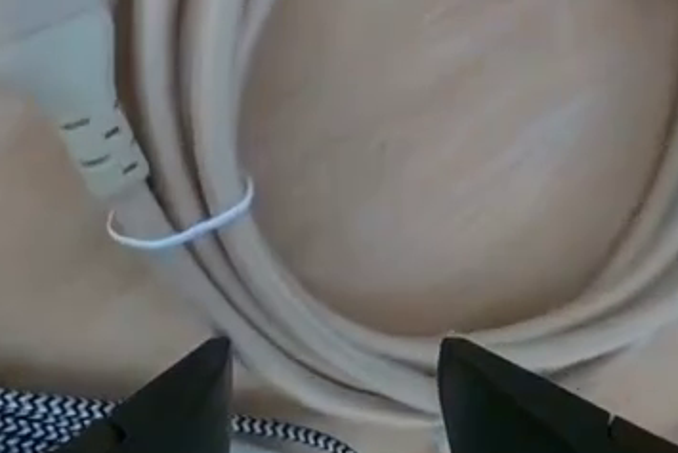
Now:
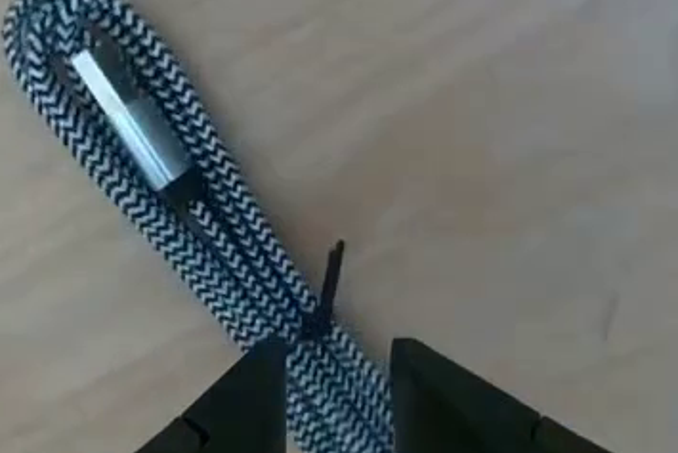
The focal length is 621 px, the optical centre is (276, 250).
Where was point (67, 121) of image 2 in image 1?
out of view
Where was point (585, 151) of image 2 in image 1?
[119, 259]
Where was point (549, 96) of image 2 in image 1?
[64, 211]
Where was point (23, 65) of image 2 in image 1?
out of view
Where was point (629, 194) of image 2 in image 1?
[174, 291]
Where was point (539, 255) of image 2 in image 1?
[102, 363]
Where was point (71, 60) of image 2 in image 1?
out of view
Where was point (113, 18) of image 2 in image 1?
out of view
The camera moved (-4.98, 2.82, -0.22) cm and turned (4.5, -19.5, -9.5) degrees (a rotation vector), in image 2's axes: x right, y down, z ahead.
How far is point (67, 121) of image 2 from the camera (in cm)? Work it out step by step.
Match in image 1: out of view, so can't triangulate
Estimated depth: about 12.1 cm
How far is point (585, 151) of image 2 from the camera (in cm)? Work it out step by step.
Match in image 1: (119, 259)
Lens distortion: small
Corrected for the turn = (119, 259) rotated by (-4.5, 19.5, 9.5) degrees = (329, 299)
Shift in x = 329 - 585 = -256 px
Pixels from centre = 329 - 276 = 53 px
Depth = (focal length * move right - pixels from centre * move ahead) / shift = (621 * (-4.98) - 53 * (-0.22)) / (-256) = (-3092.58 - (-11.66)) / (-256) = -3080.92 / (-256) = 12.0 cm
